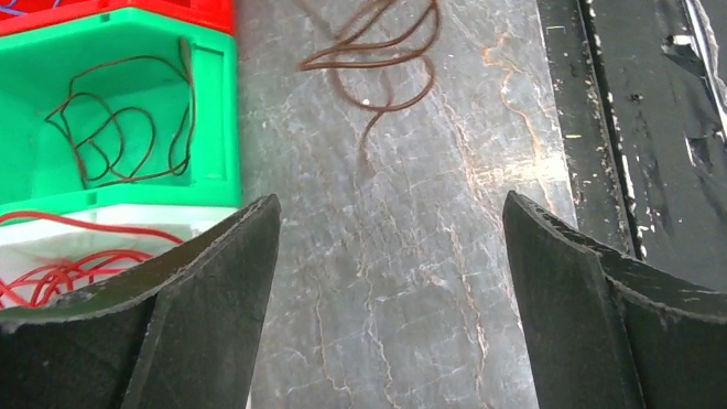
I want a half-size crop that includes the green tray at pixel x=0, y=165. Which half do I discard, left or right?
right
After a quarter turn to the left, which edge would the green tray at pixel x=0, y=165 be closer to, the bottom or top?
bottom
